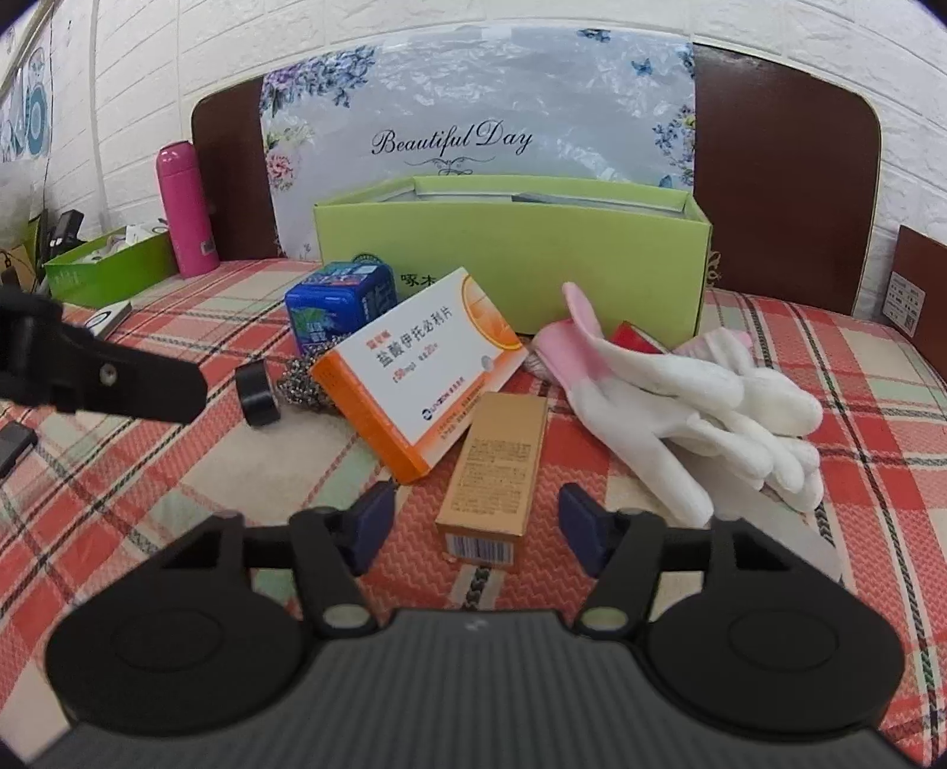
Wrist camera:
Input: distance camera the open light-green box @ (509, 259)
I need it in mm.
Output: 266 millimetres
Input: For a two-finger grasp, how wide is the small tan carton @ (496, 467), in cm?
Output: 3.1 centimetres
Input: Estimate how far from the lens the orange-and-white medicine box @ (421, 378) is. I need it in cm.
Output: 19.6 centimetres
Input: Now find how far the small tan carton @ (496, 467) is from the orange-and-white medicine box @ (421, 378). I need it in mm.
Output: 55 millimetres
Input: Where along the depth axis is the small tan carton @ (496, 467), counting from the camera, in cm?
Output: 16.6 centimetres
